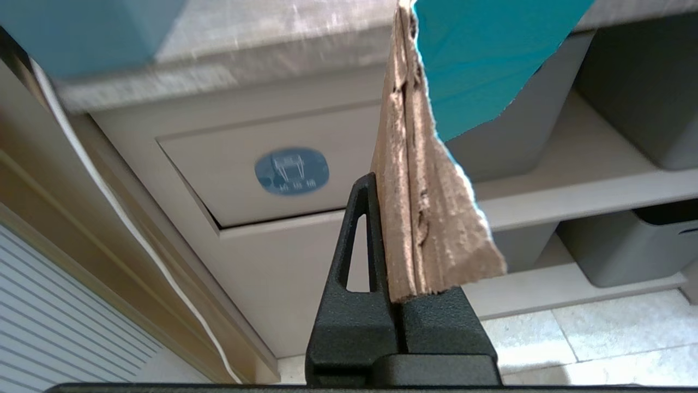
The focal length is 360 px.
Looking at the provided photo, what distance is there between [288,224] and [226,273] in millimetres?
171

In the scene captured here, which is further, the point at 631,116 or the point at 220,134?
the point at 631,116

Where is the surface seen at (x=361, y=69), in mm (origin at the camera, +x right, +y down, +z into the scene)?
(13, -141, 388)

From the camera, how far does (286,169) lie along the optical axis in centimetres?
49.4

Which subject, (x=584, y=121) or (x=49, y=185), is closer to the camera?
(x=49, y=185)

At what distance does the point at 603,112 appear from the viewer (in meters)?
0.837

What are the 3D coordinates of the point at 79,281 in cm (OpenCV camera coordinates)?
(-32.9, 10.0, 43.5)

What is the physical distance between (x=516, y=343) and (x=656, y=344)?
340 millimetres

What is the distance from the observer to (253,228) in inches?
22.70

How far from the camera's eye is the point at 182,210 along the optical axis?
514 millimetres

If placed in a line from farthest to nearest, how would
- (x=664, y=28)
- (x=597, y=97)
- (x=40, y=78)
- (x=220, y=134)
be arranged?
(x=597, y=97) → (x=664, y=28) → (x=220, y=134) → (x=40, y=78)

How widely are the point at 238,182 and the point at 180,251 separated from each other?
0.152 metres

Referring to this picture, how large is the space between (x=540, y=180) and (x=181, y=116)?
674mm

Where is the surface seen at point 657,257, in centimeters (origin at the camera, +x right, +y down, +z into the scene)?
(75.1, 14.0, 86.9)

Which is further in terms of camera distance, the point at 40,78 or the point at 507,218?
the point at 507,218

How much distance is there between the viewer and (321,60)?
34.0cm

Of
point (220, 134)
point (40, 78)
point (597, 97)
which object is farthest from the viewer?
point (597, 97)

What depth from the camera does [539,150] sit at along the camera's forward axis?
0.699m

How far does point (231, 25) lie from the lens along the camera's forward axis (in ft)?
1.145

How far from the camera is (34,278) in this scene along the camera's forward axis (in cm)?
37.5

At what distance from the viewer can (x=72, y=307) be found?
1.377ft

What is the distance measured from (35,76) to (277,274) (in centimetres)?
46.1
